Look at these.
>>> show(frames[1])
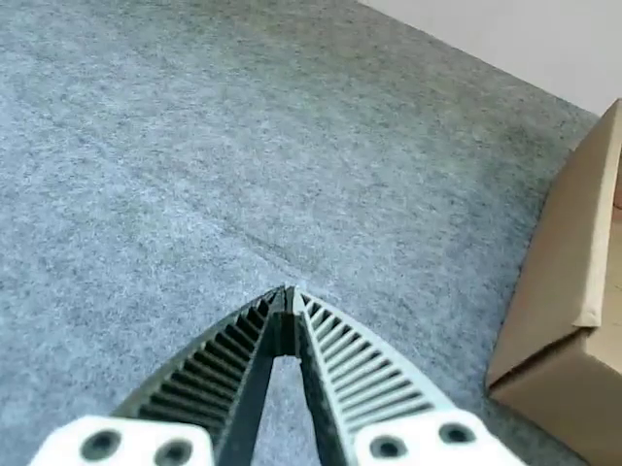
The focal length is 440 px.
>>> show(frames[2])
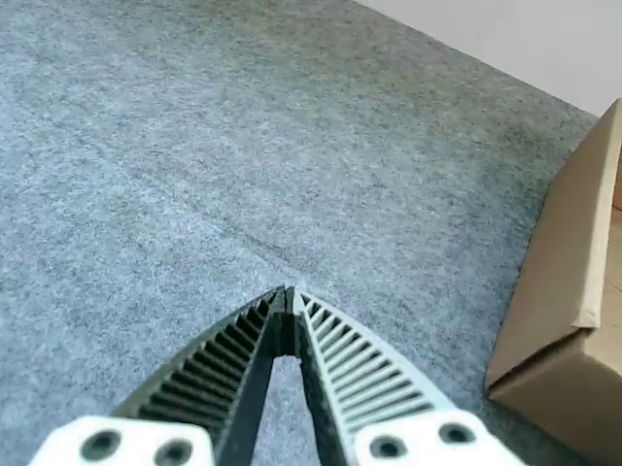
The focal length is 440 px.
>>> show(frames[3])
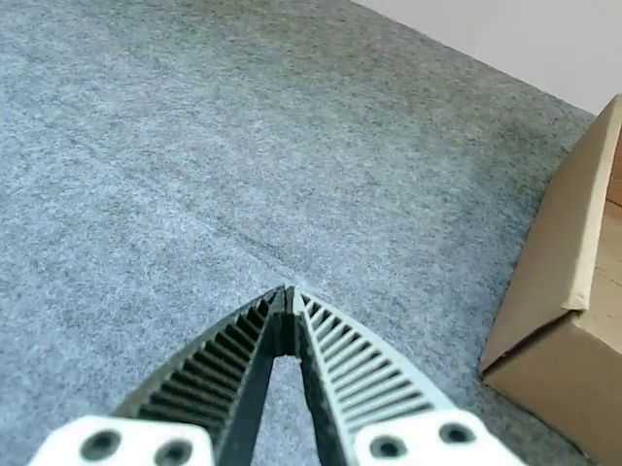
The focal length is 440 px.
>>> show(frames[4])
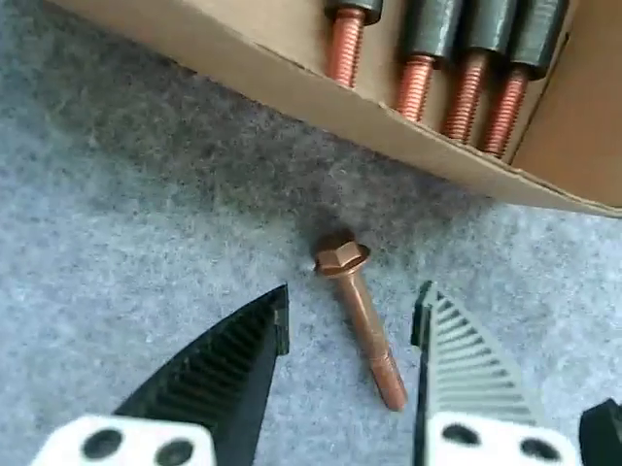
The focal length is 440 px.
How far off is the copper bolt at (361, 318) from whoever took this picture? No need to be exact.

~149 mm

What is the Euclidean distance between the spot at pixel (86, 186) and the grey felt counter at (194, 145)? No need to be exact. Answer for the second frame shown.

~57 mm

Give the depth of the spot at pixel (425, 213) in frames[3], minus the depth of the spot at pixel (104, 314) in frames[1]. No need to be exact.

72 mm

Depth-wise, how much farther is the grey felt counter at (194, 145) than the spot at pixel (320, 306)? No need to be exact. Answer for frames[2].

~118 mm

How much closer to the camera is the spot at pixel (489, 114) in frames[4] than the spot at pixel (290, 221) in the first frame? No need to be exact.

63 mm

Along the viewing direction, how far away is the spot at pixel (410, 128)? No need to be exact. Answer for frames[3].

~287 mm

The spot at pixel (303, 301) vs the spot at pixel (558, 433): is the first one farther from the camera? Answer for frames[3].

no

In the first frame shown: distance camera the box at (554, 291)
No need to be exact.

~171 mm

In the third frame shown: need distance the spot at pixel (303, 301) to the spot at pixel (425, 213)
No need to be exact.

~145 mm

